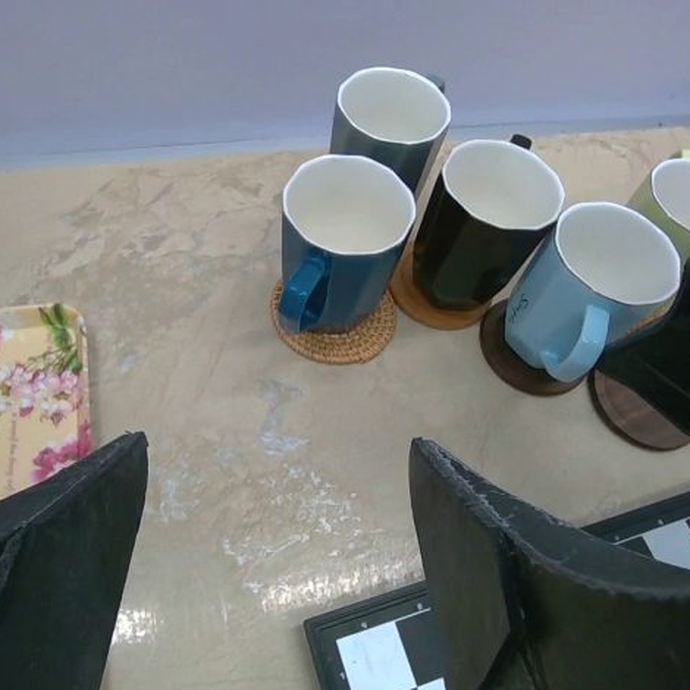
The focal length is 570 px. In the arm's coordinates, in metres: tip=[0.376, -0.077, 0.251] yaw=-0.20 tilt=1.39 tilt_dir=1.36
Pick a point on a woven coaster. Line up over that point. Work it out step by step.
Woven coaster: at (356, 345)
Spot straight below the gripper: (262, 595)
Offset right in the picture ≈ 0.064 m
Offset up in the picture ≈ 0.177 m
Picture right, in the arm's axes = (cos(yaw), sin(yaw)) = (cos(-0.20), sin(-0.20)) = (0.980, -0.199)
Picture up, in the arm's axes = (-sin(yaw), cos(yaw)) = (0.199, 0.980)
Move = offset right * picture right + offset up * picture up = 0.064 * (0.980, -0.199) + 0.177 * (0.199, 0.980) = (0.098, 0.161) m
Target = tip + move = (0.376, -0.077) + (0.098, 0.161) = (0.474, 0.084) m
Length of the move = sqrt(0.098^2 + 0.161^2) = 0.188 m
Lined up before the move (within 0.02 m)? 0.188 >= 0.02, so no
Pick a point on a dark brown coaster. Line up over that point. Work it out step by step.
Dark brown coaster: at (624, 411)
Spot straight below the gripper: (262, 595)
Offset right in the picture ≈ 0.270 m
Offset up in the picture ≈ 0.132 m
Picture right, in the arm's axes = (cos(yaw), sin(yaw)) = (cos(-0.20), sin(-0.20)) = (0.980, -0.199)
Picture up, in the arm's axes = (-sin(yaw), cos(yaw)) = (0.199, 0.980)
Move = offset right * picture right + offset up * picture up = 0.270 * (0.980, -0.199) + 0.132 * (0.199, 0.980) = (0.291, 0.076) m
Target = tip + move = (0.376, -0.077) + (0.291, 0.076) = (0.667, -0.001) m
Length of the move = sqrt(0.291^2 + 0.076^2) = 0.301 m
Lined up before the move (within 0.02 m)? 0.301 >= 0.02, so no
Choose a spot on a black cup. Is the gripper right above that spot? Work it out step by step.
Black cup: at (496, 198)
Spot straight below the gripper: (262, 595)
Offset right in the picture ≈ 0.149 m
Offset up in the picture ≈ 0.239 m
Picture right, in the arm's axes = (cos(yaw), sin(yaw)) = (cos(-0.20), sin(-0.20)) = (0.980, -0.199)
Picture up, in the arm's axes = (-sin(yaw), cos(yaw)) = (0.199, 0.980)
Move = offset right * picture right + offset up * picture up = 0.149 * (0.980, -0.199) + 0.239 * (0.199, 0.980) = (0.194, 0.205) m
Target = tip + move = (0.376, -0.077) + (0.194, 0.205) = (0.570, 0.128) m
Length of the move = sqrt(0.194^2 + 0.205^2) = 0.282 m
Lined up (within 0.02 m)? 0.282 >= 0.02, so no
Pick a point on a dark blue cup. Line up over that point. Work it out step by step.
Dark blue cup: at (350, 212)
Spot straight below the gripper: (262, 595)
Offset right in the picture ≈ 0.046 m
Offset up in the picture ≈ 0.211 m
Picture right, in the arm's axes = (cos(yaw), sin(yaw)) = (cos(-0.20), sin(-0.20)) = (0.980, -0.199)
Picture up, in the arm's axes = (-sin(yaw), cos(yaw)) = (0.199, 0.980)
Move = offset right * picture right + offset up * picture up = 0.046 * (0.980, -0.199) + 0.211 * (0.199, 0.980) = (0.087, 0.198) m
Target = tip + move = (0.376, -0.077) + (0.087, 0.198) = (0.463, 0.121) m
Length of the move = sqrt(0.087^2 + 0.198^2) = 0.216 m
Lined up before the move (within 0.02 m)? 0.216 >= 0.02, so no
